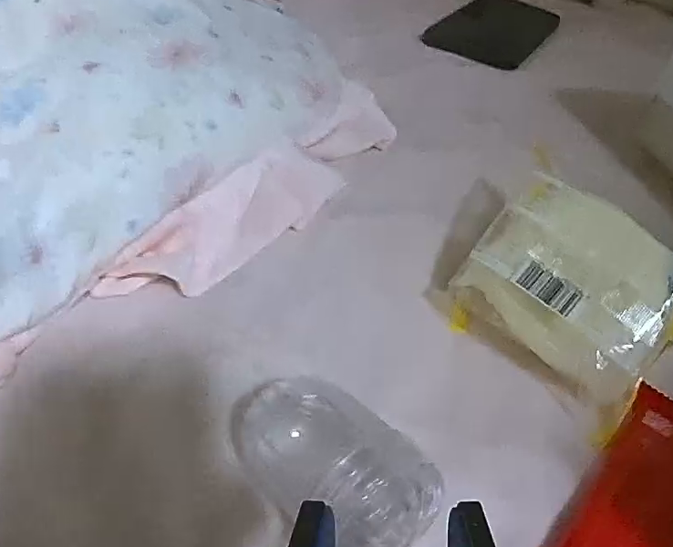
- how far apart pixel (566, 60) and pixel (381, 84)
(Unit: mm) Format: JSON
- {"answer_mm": 180}
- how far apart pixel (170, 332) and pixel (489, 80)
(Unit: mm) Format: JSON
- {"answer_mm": 293}
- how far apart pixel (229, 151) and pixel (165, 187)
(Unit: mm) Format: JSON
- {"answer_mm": 38}
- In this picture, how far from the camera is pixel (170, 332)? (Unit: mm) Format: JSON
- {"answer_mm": 220}
